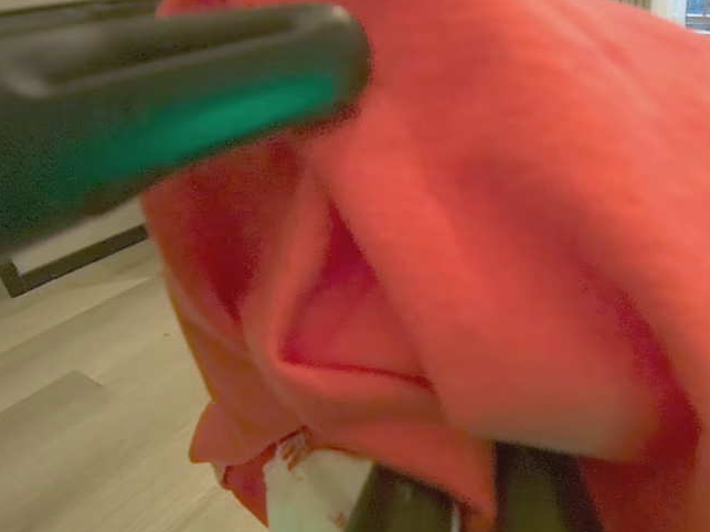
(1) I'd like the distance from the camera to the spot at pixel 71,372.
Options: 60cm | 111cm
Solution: 111cm
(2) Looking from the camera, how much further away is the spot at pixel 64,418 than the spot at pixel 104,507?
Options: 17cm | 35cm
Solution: 17cm
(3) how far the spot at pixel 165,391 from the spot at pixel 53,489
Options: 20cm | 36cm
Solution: 20cm
